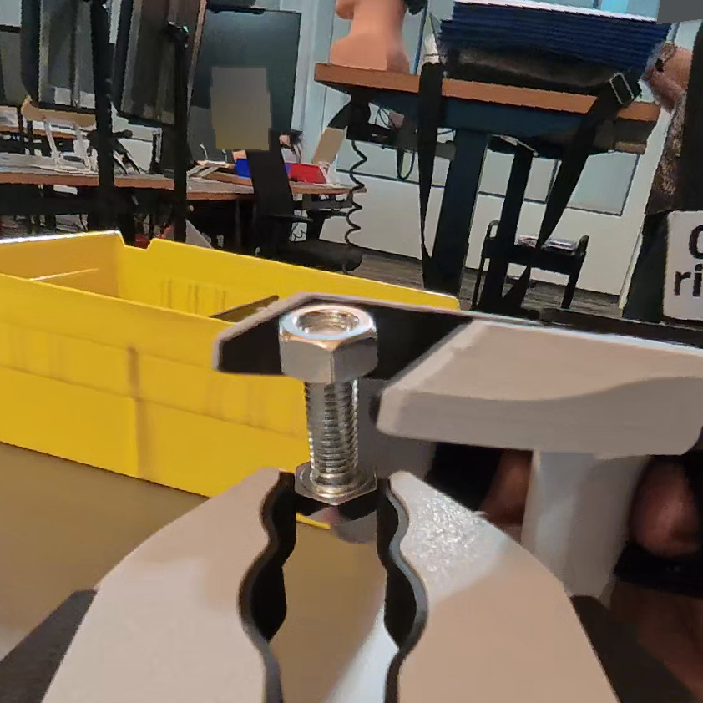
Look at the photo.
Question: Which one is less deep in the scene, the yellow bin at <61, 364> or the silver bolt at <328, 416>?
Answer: silver bolt

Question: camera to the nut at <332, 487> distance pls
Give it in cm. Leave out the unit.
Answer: 13.0

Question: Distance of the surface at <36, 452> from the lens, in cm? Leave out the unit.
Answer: 39.8

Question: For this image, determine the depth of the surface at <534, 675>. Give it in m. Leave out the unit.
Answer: 0.073

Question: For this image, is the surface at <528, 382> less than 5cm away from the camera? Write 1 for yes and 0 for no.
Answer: 0

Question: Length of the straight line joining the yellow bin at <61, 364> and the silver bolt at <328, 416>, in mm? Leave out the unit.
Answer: 284

